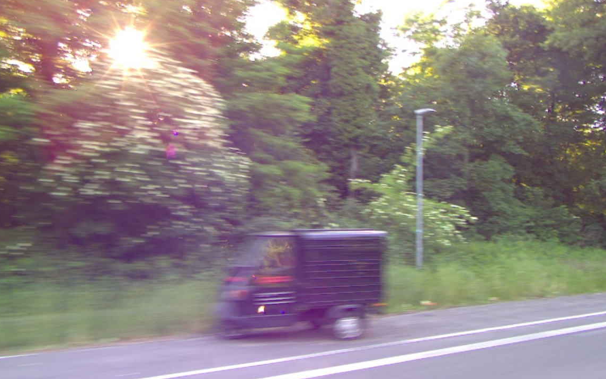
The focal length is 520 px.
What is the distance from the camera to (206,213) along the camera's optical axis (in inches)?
515

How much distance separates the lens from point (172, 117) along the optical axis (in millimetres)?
10463

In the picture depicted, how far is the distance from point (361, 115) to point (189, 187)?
1641cm

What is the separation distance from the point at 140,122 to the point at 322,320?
5.02 meters

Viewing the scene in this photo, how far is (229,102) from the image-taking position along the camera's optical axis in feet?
51.5

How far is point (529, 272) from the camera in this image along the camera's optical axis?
576 inches

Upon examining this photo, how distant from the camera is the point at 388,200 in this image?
64.6ft

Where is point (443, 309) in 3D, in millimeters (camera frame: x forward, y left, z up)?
(10634, -2702, -2256)

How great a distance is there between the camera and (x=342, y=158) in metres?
27.5

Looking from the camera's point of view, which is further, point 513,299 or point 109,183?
point 513,299

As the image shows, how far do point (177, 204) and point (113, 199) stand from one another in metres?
1.61

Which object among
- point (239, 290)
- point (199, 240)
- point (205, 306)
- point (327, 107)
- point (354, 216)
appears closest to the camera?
point (239, 290)

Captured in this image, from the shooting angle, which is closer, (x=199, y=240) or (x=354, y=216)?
(x=199, y=240)

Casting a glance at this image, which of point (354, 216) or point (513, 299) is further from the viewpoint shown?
point (354, 216)

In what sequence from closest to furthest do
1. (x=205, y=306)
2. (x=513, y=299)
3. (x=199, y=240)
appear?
(x=205, y=306), (x=513, y=299), (x=199, y=240)

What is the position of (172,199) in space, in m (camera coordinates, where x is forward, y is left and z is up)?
(11.67, 2.99, -0.20)

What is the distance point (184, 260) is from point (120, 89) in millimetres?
4790

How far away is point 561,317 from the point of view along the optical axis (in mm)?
9905

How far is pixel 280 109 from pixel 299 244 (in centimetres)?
959

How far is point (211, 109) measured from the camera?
10893 mm

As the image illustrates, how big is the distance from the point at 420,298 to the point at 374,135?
1560 centimetres

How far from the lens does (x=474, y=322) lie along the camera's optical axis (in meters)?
9.09

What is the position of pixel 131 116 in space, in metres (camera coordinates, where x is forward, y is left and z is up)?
(10.17, 3.45, 1.41)
